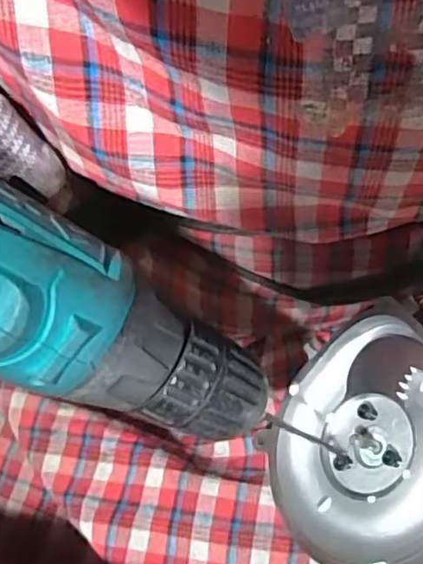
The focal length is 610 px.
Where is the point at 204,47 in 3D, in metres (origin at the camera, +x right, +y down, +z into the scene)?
(0.000, -0.063, 0.169)

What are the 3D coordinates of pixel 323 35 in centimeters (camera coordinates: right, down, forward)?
(3.0, -6.3, 15.5)

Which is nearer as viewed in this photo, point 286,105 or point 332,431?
point 286,105

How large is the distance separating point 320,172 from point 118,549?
0.689ft

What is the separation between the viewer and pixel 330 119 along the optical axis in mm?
177

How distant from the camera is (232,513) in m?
0.300

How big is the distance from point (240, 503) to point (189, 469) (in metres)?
0.033

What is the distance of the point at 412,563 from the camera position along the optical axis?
23.0 centimetres

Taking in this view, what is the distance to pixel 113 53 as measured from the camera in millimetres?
197

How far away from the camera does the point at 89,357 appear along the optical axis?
19.0 centimetres

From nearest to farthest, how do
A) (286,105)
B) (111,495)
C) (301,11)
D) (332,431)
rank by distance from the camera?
(301,11) < (286,105) < (332,431) < (111,495)

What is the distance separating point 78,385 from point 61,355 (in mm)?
14

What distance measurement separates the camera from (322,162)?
0.196 metres

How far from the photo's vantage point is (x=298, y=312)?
0.329m

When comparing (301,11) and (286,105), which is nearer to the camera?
(301,11)

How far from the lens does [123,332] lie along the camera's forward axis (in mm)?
194

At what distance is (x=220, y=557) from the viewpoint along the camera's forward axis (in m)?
0.294

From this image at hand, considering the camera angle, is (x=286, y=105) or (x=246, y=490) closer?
(x=286, y=105)

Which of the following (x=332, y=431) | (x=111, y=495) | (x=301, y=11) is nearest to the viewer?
(x=301, y=11)

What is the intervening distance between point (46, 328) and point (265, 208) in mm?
93

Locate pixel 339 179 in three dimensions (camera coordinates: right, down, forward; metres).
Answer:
(0.044, -0.034, 0.202)

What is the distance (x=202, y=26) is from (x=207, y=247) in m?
0.155

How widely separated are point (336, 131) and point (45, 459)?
24.7cm
